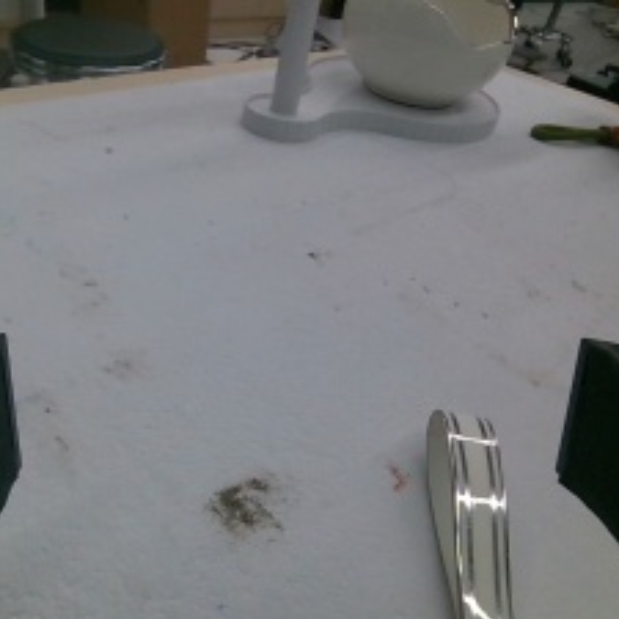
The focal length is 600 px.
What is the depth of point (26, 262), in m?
0.275
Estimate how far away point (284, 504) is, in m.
0.191
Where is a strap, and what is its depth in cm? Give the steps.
Position in the image: (471, 524)
Edges: (439, 540), (507, 531)
Size in pixels = sqrt((507 - 439)^2 + (540 - 531)^2) = 69 px
Actual size: about 2.0 cm
Depth = focal length * actual size / size in pixels = 600 * 2.0 / 69 = 17.4 cm
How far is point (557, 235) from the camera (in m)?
0.368
